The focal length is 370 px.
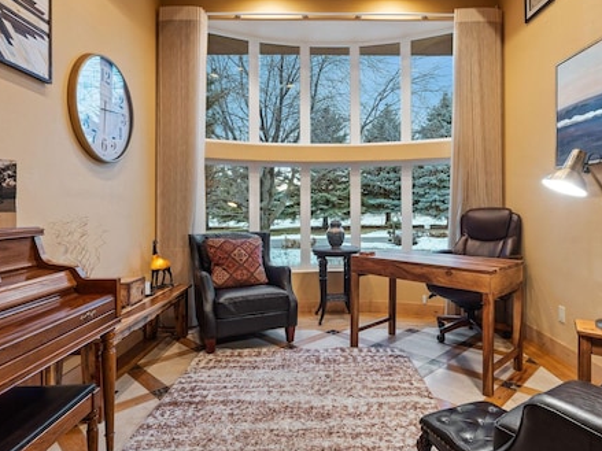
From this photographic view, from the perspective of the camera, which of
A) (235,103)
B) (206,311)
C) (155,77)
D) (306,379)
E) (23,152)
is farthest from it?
(235,103)

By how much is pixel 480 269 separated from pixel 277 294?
1627 mm

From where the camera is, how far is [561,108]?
241 centimetres

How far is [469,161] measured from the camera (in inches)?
130

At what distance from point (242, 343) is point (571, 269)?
8.59ft

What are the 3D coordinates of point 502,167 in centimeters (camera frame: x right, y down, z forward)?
(190, -54, 327)

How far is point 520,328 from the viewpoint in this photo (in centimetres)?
248

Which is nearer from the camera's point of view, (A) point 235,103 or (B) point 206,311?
(B) point 206,311

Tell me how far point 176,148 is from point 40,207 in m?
1.54

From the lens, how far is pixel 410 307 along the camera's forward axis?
387cm

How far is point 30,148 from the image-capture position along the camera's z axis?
2054 millimetres

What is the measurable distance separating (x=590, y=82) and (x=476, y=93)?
46.3 inches

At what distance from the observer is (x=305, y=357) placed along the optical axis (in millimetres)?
2853

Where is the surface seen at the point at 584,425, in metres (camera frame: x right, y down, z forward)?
(0.70, 0.49, 0.87)

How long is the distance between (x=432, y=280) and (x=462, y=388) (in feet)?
2.28

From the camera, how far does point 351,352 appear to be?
115 inches

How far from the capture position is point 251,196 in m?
4.18

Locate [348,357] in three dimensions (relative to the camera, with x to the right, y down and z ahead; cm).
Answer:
(38, 100, 283)

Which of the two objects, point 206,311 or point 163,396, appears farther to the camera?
point 206,311

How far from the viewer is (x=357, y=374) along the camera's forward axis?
254 cm

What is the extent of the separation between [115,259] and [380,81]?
10.7 feet

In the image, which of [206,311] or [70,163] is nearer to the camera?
[70,163]

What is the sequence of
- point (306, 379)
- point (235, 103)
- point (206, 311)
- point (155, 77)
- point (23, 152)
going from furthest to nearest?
point (235, 103) → point (155, 77) → point (206, 311) → point (306, 379) → point (23, 152)
